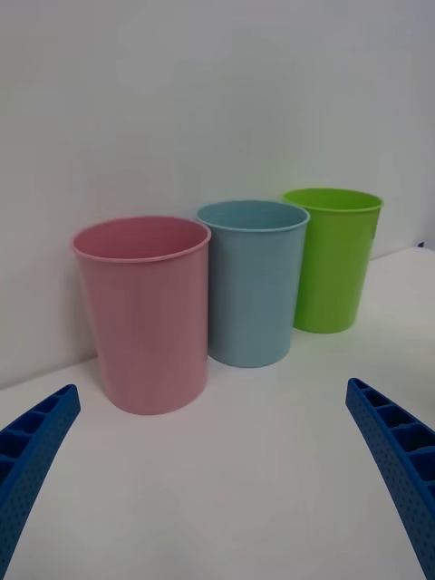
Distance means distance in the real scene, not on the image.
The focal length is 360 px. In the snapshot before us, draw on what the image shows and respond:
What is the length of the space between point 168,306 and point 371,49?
1.961 ft

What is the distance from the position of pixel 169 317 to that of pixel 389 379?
1.142ft

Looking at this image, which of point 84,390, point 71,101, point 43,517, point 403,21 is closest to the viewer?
point 43,517

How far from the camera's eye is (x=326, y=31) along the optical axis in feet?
1.848

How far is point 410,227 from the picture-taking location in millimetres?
945

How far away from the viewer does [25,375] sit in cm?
52.7

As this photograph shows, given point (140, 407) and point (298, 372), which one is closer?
point (140, 407)

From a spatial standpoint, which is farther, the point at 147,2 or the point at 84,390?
the point at 84,390

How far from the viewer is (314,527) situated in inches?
13.39

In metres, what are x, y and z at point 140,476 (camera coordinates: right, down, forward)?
(-0.084, 0.205, 0.394)

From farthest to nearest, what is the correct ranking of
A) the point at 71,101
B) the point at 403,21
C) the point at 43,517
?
the point at 403,21, the point at 71,101, the point at 43,517

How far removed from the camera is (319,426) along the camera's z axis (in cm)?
45.2

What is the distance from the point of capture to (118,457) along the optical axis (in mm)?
416

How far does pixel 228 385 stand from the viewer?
51.9 cm

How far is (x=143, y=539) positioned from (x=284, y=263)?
35.1 cm

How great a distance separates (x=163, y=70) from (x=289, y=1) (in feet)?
0.741

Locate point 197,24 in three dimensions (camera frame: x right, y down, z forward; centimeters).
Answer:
(-2.5, -34.7, 45.6)

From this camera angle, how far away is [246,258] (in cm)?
46.6

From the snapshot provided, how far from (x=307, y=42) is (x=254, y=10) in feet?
0.361

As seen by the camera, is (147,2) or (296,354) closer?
(147,2)

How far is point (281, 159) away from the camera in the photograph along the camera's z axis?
617 millimetres

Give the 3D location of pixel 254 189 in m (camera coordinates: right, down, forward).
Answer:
(0.065, -0.176, 0.612)

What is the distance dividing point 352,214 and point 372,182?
1.021 feet
